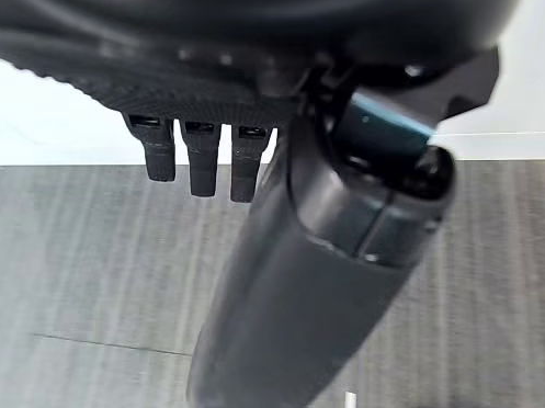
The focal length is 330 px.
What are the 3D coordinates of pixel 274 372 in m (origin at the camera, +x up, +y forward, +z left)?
(-0.039, 0.078, 0.000)

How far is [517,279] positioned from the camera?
0.549 metres

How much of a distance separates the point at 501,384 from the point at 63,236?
0.937m

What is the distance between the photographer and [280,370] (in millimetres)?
77

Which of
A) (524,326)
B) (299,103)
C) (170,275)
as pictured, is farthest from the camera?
(170,275)

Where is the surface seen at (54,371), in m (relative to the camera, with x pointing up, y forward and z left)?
(-0.363, 0.707, 0.474)

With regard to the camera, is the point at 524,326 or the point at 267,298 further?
the point at 524,326

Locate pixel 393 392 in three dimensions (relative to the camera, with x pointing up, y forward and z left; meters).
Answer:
(-0.300, 0.543, -0.192)

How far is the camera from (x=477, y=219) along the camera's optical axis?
1.934 feet

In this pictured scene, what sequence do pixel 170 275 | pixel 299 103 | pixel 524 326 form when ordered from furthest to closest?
pixel 170 275 > pixel 524 326 > pixel 299 103

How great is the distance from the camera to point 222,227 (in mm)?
708

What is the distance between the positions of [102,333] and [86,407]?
14.1 centimetres

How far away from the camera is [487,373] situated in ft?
1.713

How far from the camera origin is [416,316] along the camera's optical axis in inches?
22.33

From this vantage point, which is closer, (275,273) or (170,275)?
(275,273)

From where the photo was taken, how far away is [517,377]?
0.512m

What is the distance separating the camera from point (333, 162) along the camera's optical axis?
0.051 meters

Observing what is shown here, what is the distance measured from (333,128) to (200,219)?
69.6 centimetres

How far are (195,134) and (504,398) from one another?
0.620m

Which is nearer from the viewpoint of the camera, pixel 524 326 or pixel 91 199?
pixel 524 326

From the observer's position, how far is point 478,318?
1.790 feet

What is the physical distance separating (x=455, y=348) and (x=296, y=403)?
0.566 meters

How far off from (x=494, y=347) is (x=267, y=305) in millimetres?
609
